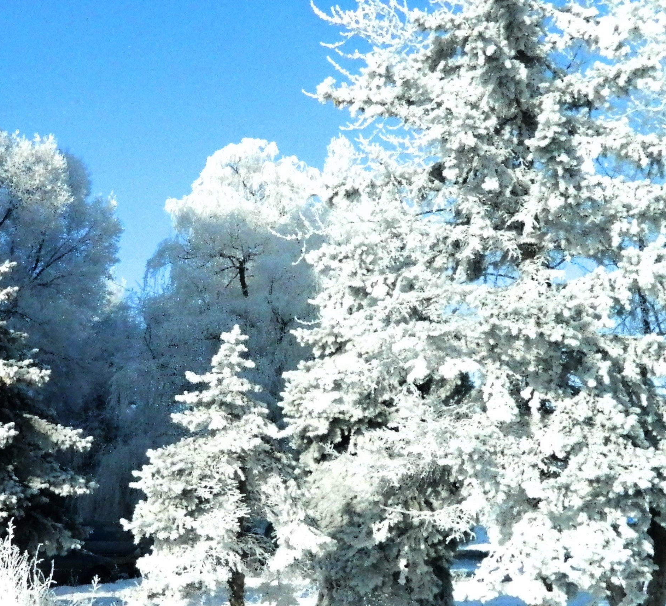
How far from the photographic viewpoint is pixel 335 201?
1103 cm

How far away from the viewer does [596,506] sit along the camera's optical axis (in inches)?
359

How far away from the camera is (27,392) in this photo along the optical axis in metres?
13.7

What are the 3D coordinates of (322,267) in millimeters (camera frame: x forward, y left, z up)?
(12232, 153, 524)

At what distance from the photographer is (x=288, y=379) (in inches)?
781

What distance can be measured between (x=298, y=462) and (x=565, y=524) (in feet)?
16.2

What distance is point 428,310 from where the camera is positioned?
9.84 meters

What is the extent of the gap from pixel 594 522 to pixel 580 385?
5.17ft

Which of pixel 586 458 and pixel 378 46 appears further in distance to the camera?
pixel 378 46

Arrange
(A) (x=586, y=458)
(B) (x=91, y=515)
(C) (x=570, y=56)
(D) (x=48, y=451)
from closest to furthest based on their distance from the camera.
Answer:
(A) (x=586, y=458) → (C) (x=570, y=56) → (D) (x=48, y=451) → (B) (x=91, y=515)

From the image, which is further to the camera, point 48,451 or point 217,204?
point 217,204

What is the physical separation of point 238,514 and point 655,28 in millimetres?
7206

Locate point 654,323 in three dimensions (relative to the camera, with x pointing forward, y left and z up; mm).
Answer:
(12697, -4741, -305)

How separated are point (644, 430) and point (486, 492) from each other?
2.06m

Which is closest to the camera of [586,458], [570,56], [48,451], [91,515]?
[586,458]

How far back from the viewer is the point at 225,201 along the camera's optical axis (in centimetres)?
2728

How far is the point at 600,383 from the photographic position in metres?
9.72

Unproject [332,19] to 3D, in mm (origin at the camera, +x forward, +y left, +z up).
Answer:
(11832, 20, 3980)

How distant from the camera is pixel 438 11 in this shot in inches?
412

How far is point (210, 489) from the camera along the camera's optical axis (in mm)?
10229

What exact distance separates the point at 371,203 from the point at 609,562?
5.14 metres

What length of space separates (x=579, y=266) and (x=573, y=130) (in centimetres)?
180
